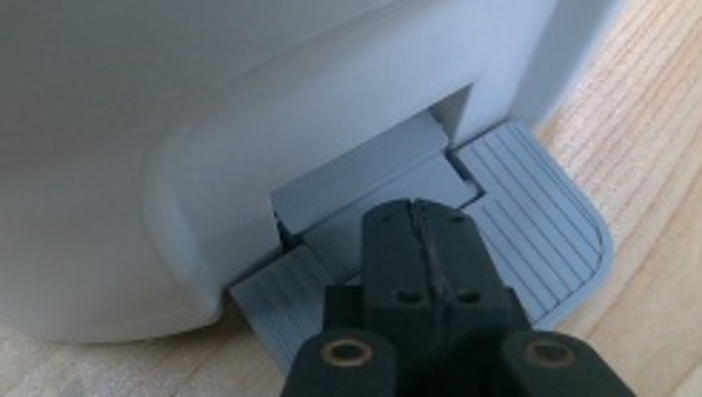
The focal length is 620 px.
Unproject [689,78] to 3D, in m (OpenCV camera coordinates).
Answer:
(0.082, -0.029, 0.150)

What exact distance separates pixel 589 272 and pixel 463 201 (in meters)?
0.023

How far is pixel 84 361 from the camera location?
0.384ft

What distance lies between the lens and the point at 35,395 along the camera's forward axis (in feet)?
0.374

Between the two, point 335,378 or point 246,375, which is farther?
point 246,375

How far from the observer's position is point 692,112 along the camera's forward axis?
0.478ft

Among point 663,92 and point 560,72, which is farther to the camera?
point 663,92

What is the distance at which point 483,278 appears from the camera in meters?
0.082

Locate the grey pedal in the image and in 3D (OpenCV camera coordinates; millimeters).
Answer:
[535,212], at (30, 2, 102)

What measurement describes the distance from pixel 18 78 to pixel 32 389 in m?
0.087

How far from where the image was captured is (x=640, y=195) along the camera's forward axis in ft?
0.445

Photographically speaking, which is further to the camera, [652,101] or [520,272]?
[652,101]

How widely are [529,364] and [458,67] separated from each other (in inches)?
1.88

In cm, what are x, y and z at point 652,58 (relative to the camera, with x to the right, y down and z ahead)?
(7.4, -3.4, 15.2)

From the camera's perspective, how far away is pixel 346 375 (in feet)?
0.215

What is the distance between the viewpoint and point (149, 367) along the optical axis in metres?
0.117

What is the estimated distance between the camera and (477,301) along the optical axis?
0.077 metres
